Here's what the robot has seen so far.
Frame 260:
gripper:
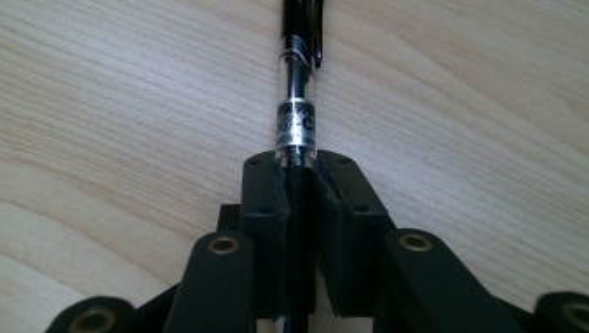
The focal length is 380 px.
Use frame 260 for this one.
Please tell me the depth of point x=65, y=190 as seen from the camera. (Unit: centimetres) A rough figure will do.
About 11 centimetres from the camera.
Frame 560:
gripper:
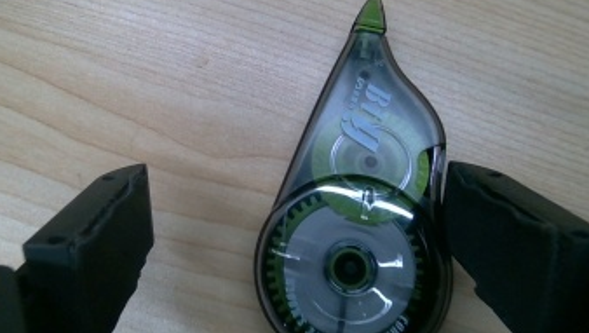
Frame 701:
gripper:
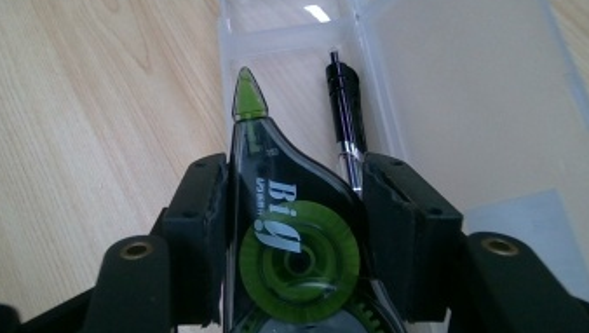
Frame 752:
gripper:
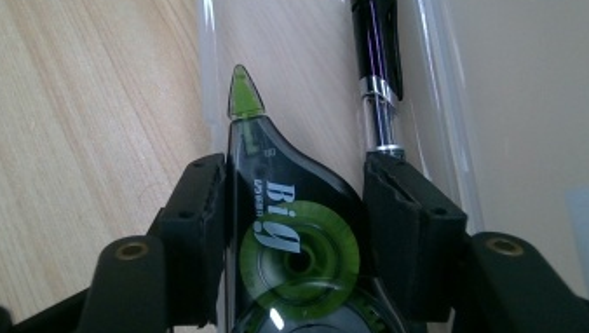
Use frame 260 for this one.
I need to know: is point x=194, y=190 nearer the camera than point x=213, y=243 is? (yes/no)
no
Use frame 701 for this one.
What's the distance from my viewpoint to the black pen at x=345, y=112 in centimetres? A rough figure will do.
Approximately 19 centimetres.
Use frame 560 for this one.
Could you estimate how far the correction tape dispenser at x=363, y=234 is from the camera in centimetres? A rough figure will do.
It's 9 centimetres away.
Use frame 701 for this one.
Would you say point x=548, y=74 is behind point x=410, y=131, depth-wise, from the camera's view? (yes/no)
no
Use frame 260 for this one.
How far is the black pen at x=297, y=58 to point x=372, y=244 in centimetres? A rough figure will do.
About 6 centimetres apart.
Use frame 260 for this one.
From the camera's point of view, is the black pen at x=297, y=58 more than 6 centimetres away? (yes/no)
yes
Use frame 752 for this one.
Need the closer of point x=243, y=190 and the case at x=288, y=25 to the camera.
Point x=243, y=190 is closer to the camera.
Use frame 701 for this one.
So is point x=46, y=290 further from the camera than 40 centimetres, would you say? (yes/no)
no
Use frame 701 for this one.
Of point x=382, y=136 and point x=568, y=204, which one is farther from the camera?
The more distant is point x=382, y=136.
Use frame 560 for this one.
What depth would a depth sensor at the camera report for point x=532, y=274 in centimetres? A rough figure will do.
Looks like 7 centimetres.
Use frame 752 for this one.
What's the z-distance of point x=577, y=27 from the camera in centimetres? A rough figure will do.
Depth: 14 centimetres.
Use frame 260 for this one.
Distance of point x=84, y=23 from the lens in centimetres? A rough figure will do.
About 13 centimetres from the camera.
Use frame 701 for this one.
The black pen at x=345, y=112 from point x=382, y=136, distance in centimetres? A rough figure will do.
Roughly 2 centimetres.
